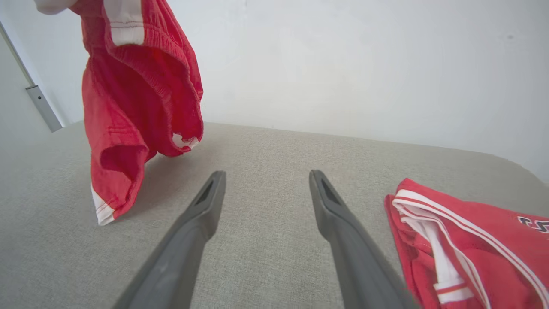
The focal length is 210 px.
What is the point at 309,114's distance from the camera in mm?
577

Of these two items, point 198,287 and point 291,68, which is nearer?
point 198,287

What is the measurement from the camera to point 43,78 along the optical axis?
75.5 cm

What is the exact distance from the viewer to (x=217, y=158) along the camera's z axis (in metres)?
0.340

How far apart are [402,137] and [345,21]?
0.323 m

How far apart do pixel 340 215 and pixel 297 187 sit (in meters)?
0.207

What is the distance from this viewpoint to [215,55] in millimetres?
552

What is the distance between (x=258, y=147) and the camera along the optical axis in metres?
0.372

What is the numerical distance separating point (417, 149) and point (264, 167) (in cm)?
29.5

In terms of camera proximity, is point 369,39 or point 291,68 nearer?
point 369,39

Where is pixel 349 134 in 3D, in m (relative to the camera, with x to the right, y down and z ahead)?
(0.210, -0.051, 0.580)

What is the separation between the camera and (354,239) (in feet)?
0.222

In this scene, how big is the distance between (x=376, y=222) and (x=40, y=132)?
3.883ft

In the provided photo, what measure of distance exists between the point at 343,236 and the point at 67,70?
1.033 m

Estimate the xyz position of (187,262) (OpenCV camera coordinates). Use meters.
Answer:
(-0.027, 0.034, 0.064)

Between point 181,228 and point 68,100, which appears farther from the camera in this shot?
point 68,100

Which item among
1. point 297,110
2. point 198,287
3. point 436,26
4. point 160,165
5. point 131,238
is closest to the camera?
point 198,287

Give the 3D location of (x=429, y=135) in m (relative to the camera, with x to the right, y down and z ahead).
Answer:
(0.398, -0.046, 0.528)

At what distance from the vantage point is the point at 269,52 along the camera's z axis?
1.696 feet

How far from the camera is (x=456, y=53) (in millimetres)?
427

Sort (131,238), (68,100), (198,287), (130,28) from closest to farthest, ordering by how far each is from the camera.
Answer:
(130,28)
(198,287)
(131,238)
(68,100)

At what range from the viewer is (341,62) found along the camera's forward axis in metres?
0.491

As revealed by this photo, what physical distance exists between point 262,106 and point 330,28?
0.253 m
